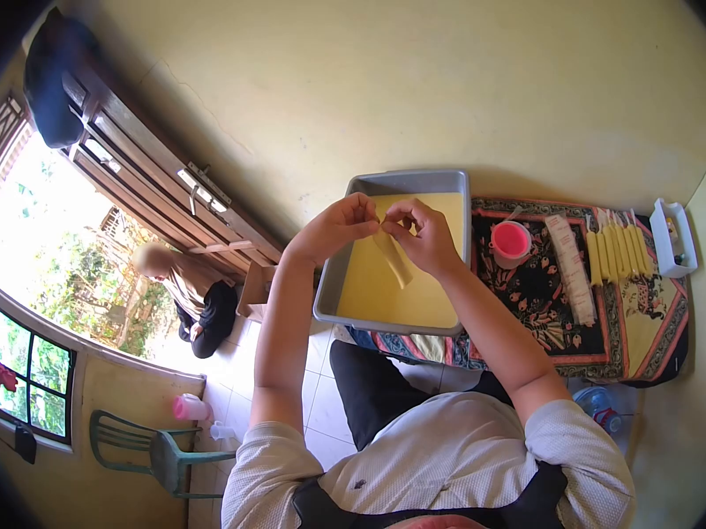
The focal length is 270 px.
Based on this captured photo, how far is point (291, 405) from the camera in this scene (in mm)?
428

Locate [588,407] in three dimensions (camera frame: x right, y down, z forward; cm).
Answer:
(94.7, 58.5, 66.6)

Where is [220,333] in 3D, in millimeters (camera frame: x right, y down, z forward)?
(-896, 456, 1633)

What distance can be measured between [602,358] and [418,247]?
1.657 feet

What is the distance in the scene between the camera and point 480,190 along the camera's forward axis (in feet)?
2.182

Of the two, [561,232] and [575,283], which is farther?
[561,232]

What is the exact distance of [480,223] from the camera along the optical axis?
62.6 cm

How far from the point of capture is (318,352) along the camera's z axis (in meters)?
1.370

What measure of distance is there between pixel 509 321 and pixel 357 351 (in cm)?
43.4

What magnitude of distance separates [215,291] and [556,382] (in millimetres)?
1740

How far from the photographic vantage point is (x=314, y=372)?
1350mm

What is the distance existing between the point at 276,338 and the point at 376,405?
0.366 m

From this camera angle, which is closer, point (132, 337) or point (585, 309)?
point (585, 309)

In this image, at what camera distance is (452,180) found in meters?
0.591

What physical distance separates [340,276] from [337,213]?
0.241 m

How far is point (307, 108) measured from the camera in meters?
0.576

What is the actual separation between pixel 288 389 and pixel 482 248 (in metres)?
0.523

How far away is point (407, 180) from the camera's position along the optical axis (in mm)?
642

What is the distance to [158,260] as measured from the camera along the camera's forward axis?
138.5 centimetres

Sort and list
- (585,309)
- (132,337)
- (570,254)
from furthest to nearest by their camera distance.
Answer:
(132,337) > (570,254) > (585,309)

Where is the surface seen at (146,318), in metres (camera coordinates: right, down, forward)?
(-4.390, 1.118, 4.409)

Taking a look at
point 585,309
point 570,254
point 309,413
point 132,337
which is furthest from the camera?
point 132,337
